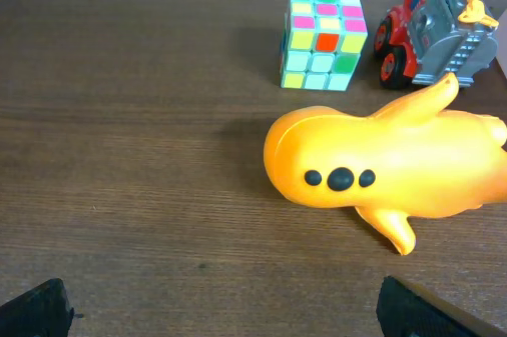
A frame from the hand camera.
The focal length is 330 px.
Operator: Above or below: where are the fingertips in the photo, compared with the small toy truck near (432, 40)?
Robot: Below.
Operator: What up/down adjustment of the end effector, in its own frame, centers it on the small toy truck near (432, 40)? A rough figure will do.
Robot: Up by 6 cm.
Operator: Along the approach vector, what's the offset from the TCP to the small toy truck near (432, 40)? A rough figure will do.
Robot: 18 cm.
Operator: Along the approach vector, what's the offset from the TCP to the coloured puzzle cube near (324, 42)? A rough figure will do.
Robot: 20 cm.
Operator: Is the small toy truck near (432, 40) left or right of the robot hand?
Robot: Right.
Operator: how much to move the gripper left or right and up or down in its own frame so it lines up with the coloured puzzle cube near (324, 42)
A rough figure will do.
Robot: Right by 7 cm, then up by 6 cm.
